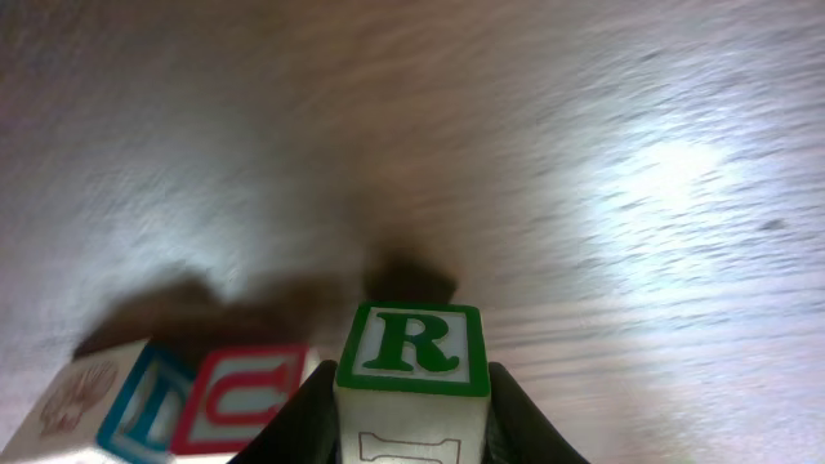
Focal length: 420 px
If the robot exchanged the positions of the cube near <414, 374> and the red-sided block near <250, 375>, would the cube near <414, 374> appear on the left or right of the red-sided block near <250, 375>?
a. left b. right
a
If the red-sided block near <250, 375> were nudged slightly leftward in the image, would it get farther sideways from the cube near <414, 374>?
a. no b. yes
b
